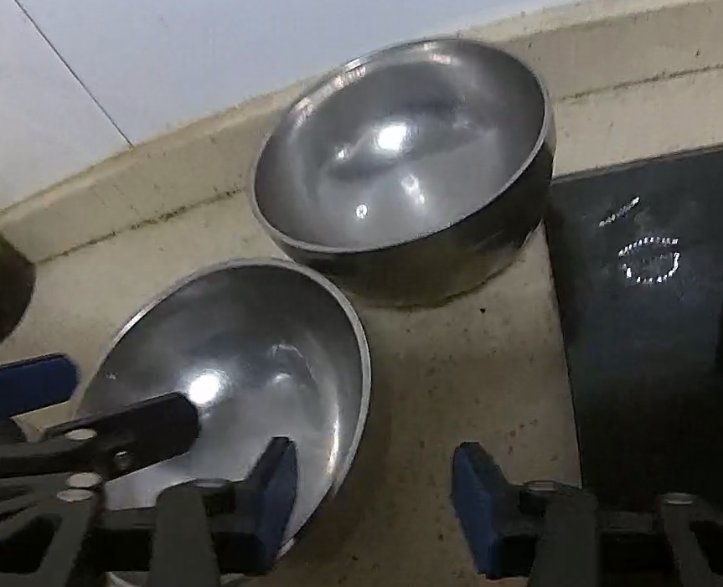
the depth at the deeper bowl seen at (408, 185) (cm)?

24.5 cm

the depth at the wide shallow bowl seen at (257, 365) (cm)?

19.3 cm

the depth at the spot at (162, 18) (cm)?

26.6 cm

the depth at the spot at (54, 73) (cm)?

28.7 cm

the depth at the spot at (7, 406) (cm)?

19.1 cm

